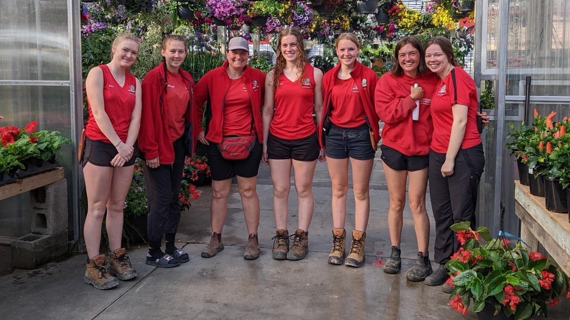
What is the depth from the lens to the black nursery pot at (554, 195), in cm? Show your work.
Opposite edges: (555, 179), (556, 212)
Physical size across the line of sight ≈ 15.0 cm
Size in the image = sqrt((556 - 555)^2 + (212 - 179)^2) = 33 px
Focal length ≈ 560 px
Distance from the camera = focal length * physical size / size in the image = 560 * 15.0 / 33 = 254.5 cm
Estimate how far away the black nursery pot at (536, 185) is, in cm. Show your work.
Opposite edges: (536, 174), (537, 196)
Physical size across the line of sight ≈ 11.2 cm
Size in the image = sqrt((537 - 536)^2 + (196 - 174)^2) = 22 px
Distance from the camera = focal length * physical size / size in the image = 560 * 11.2 / 22 = 285.1 cm
